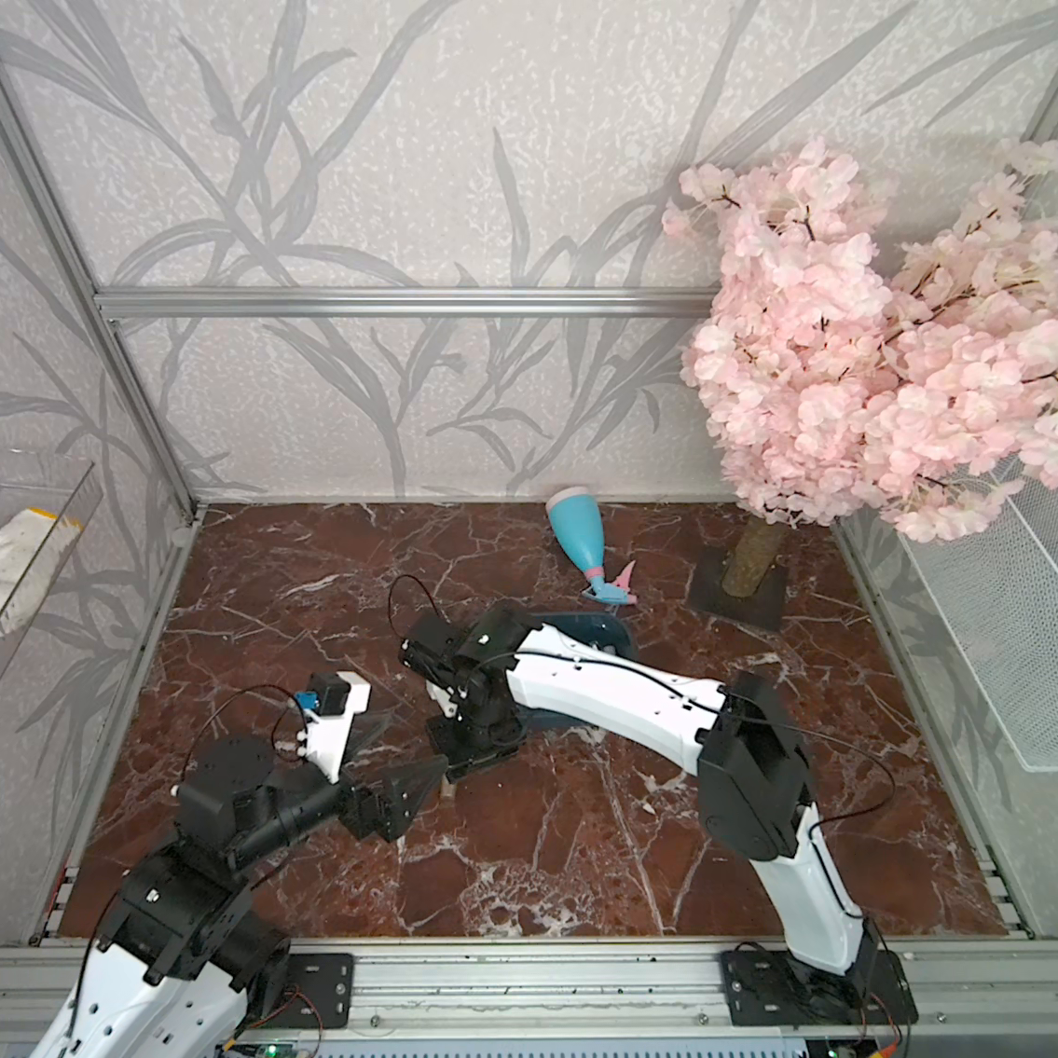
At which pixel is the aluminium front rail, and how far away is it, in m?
(1017, 987), 0.768 m
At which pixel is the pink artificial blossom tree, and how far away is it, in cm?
(832, 367), 71.6 cm
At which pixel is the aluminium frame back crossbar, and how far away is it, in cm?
(616, 302), 121.7 cm
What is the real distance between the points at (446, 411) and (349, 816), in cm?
70.5
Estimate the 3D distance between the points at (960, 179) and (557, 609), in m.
0.76
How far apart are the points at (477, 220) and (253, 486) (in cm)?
62.5
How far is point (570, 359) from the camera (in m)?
1.07
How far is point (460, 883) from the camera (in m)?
0.83
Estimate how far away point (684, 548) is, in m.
1.18
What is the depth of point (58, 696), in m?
0.92
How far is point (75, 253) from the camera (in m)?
0.90
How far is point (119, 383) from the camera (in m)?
1.03
